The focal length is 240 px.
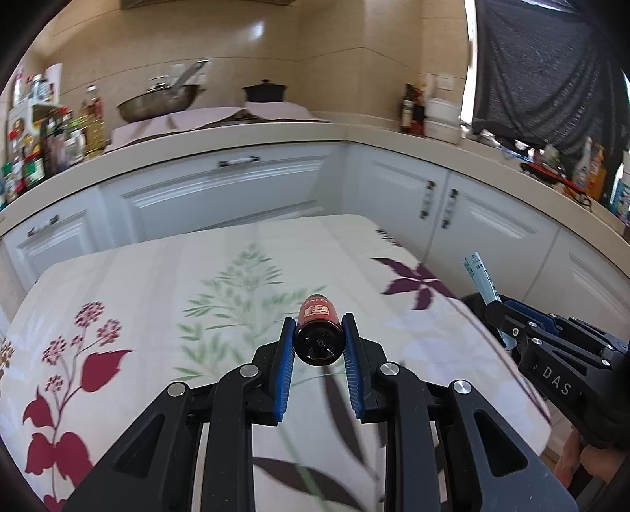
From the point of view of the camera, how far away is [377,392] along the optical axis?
0.071 m

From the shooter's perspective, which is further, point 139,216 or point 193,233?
point 139,216

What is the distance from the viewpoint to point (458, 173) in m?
0.527

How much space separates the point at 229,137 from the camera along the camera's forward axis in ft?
1.760

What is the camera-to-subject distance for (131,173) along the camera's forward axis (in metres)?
0.424

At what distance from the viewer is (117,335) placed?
0.667 feet

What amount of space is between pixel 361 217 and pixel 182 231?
0.479m

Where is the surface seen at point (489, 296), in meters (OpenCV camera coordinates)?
(0.134, 0.025, 0.154)

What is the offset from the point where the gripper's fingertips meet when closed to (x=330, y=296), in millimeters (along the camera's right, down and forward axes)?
(14, 4, 160)

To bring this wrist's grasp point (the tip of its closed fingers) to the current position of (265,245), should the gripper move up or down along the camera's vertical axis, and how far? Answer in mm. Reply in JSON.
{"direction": "up", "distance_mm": 64}

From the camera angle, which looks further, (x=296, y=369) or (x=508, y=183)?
(x=508, y=183)

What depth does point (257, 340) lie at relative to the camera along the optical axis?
0.752ft

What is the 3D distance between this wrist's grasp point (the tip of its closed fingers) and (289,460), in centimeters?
11.3

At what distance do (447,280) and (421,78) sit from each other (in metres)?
1.015

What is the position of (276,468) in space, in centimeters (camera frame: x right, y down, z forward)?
(-3.1, 15.0, 12.9)

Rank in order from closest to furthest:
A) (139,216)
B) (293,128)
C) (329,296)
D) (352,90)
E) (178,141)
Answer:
(329,296)
(178,141)
(139,216)
(293,128)
(352,90)

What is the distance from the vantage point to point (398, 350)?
0.746 feet

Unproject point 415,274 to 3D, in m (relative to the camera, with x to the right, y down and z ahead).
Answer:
(0.143, 0.015, 0.336)

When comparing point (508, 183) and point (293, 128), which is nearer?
point (508, 183)

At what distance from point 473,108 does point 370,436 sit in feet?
4.421

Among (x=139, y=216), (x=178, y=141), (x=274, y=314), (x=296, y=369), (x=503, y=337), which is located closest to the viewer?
(x=503, y=337)

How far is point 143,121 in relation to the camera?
499 millimetres

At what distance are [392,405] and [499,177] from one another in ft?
1.950

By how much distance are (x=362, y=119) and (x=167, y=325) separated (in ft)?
3.155

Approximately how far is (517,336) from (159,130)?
822 millimetres

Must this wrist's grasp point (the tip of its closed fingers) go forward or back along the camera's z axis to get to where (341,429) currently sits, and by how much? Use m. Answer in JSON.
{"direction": "forward", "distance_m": 0.029}

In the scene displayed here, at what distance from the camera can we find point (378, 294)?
298 mm
